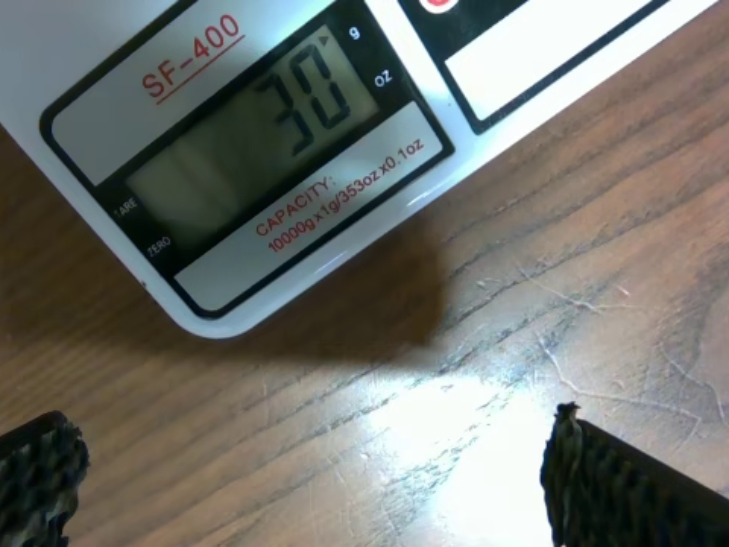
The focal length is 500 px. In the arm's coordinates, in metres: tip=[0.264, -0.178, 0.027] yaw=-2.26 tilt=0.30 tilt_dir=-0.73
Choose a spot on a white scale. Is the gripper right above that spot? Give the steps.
White scale: at (245, 128)
Where the gripper would land: (312, 377)
Offset right in the picture ≈ -0.014 m
Offset up in the picture ≈ 0.061 m
Picture right, in the arm's axes = (cos(yaw), sin(yaw)) = (cos(-2.26), sin(-2.26)) = (-0.636, -0.772)
Picture up, in the arm's axes = (-sin(yaw), cos(yaw)) = (0.772, -0.636)
Move = offset right × picture right + offset up × picture up = -0.014 × (-0.636, -0.772) + 0.061 × (0.772, -0.636) = (0.056, -0.028) m
Goal = tip + move = (0.264, -0.178) + (0.056, -0.028) = (0.320, -0.206) m
Length of the move = √(0.056² + (-0.028)²) = 0.063 m
Lined up (within 0.02 m)? 0.063 ≥ 0.02, so no
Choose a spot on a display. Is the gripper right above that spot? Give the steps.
Display: at (306, 104)
Where the gripper would land: (312, 377)
Offset right in the picture ≈ -0.001 m
Offset up in the picture ≈ 0.066 m
Picture right, in the arm's axes = (cos(yaw), sin(yaw)) = (cos(-2.26), sin(-2.26)) = (-0.636, -0.772)
Picture up, in the arm's axes = (-sin(yaw), cos(yaw)) = (0.772, -0.636)
Move = offset right × picture right + offset up × picture up = -0.001 × (-0.636, -0.772) + 0.066 × (0.772, -0.636) = (0.052, -0.041) m
Goal = tip + move = (0.264, -0.178) + (0.052, -0.041) = (0.316, -0.219) m
Length of the move = √(0.052² + (-0.041)²) = 0.066 m
Lined up (within 0.02 m)? 0.066 ≥ 0.02, so no
